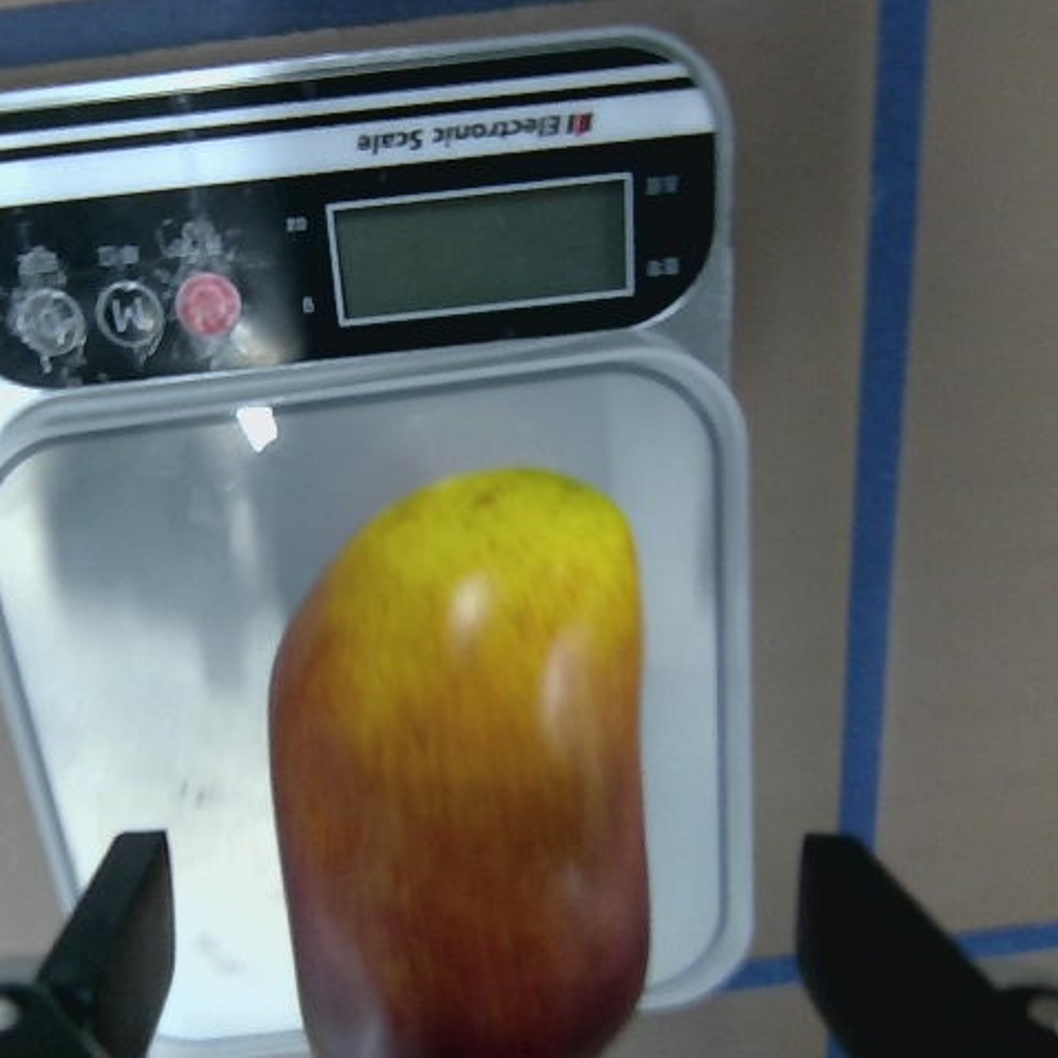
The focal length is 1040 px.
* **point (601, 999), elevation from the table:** 9 centimetres
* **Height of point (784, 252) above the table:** 0 centimetres
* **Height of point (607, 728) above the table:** 8 centimetres
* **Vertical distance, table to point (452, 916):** 10 centimetres
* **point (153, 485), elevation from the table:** 2 centimetres
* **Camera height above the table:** 21 centimetres
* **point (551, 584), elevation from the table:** 7 centimetres
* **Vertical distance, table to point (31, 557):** 2 centimetres
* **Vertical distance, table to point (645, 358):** 2 centimetres
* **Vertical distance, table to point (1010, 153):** 0 centimetres
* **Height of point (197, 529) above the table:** 2 centimetres
